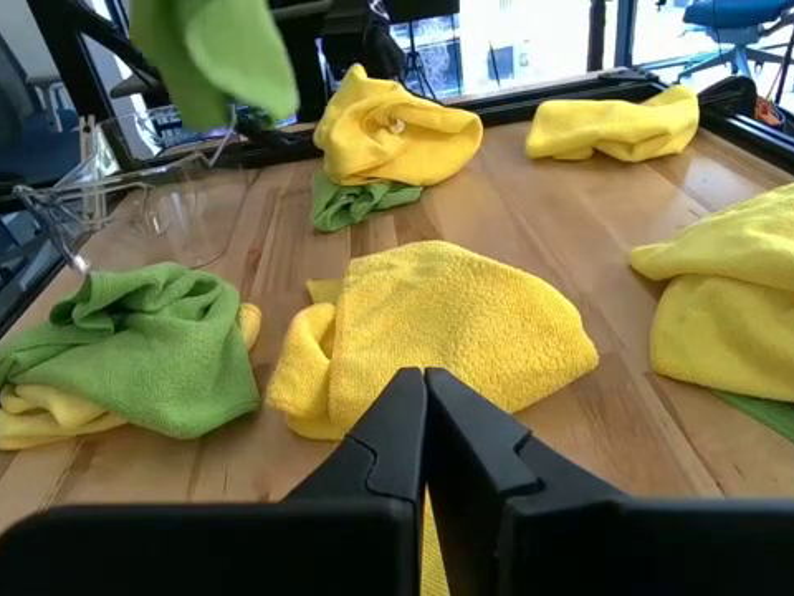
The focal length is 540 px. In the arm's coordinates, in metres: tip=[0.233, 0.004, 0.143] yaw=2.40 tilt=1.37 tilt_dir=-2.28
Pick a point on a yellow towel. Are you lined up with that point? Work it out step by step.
Yellow towel: pixel (450, 325)
Spot straight below the gripper: below the image
Error right in the image ≈ 0.013 m
Error up in the image ≈ 0.164 m
Image right, in the arm's axes = (cos(yaw), sin(yaw)) = (cos(2.40), sin(2.40)) = (-0.737, 0.675)
Image up, in the arm's axes = (-sin(yaw), cos(yaw)) = (-0.675, -0.737)
Move = error right × image right + error up × image up = 0.013 × (-0.737, 0.675) + 0.164 × (-0.675, -0.737) = (-0.120, -0.112) m
Goal = tip + move = (0.233, 0.004) + (-0.120, -0.112) = (0.113, -0.108) m
Length of the move = √((-0.120)² + (-0.112)²) = 0.164 m
Lined up (within 0.02 m)? 0.164 ≥ 0.02, so no
